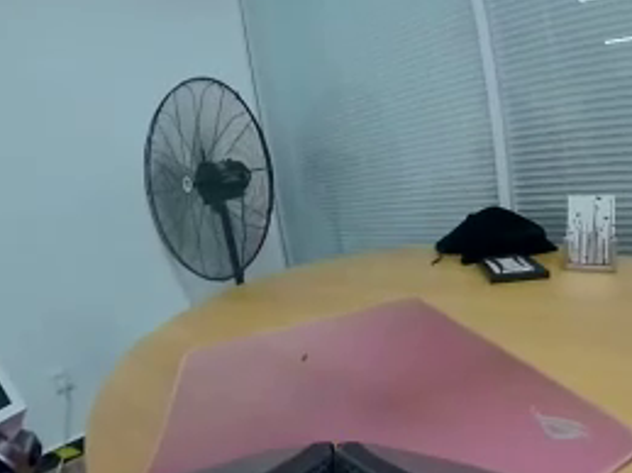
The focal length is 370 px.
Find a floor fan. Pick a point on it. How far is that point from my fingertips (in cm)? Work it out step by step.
Where the fingertips would meet: at (323, 436), depth ~ 10.7 cm
Floor fan: at (206, 157), depth ~ 132.7 cm
Ahead = object depth - fingertip depth = 132.7 - 10.7 = 122.0 cm
Right of the fingertips ~ -52.5 cm
Down from the fingertips ~ -45.7 cm
Straight-line distance = sqrt(ahead**2 + right**2 + down**2) = sqrt(122.0**2 + (-52.5)**2 + (-45.7)**2) = 140.5 cm
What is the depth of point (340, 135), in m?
1.312
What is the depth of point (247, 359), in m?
0.496
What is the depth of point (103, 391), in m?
0.450
